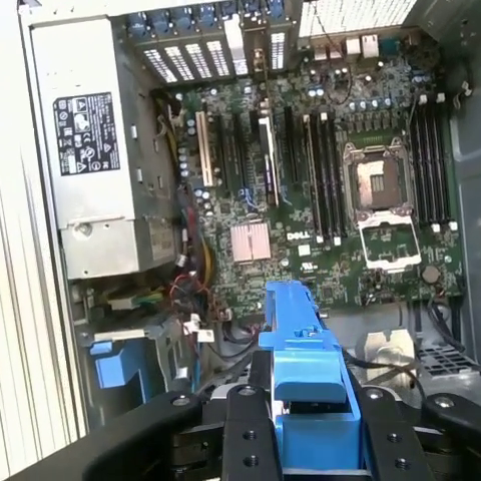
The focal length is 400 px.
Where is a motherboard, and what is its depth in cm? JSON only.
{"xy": [317, 167], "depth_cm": 47.5}
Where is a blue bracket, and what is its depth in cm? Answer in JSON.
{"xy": [310, 368], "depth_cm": 11.2}
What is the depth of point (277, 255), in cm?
48.6
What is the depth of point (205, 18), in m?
0.342
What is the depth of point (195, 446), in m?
0.104
